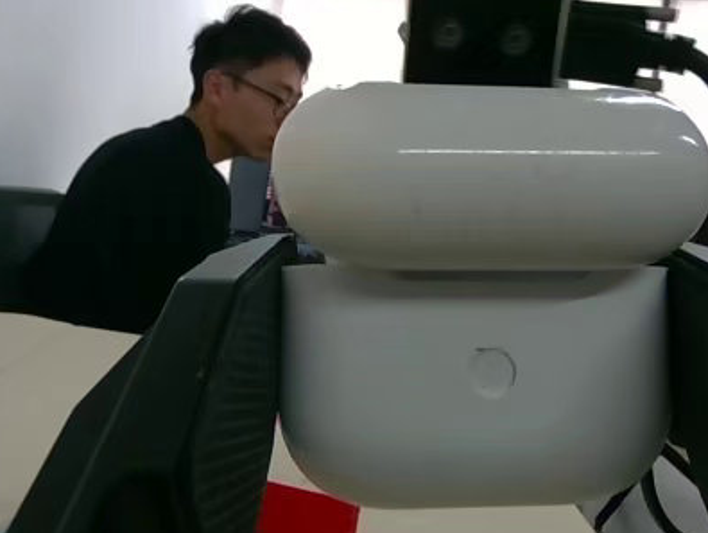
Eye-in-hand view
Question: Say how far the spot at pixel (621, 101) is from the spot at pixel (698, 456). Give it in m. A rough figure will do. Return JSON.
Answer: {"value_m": 0.04}

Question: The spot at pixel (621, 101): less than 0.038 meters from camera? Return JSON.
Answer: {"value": false}

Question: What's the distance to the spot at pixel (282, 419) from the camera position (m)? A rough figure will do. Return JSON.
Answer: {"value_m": 0.09}

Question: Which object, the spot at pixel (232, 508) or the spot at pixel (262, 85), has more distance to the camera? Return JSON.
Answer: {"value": "spot at pixel (262, 85)"}

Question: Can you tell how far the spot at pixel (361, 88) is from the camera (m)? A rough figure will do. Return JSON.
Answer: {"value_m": 0.08}

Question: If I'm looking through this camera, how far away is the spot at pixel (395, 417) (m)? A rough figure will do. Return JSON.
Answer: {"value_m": 0.09}

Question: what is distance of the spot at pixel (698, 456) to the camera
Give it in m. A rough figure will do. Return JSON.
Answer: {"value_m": 0.08}

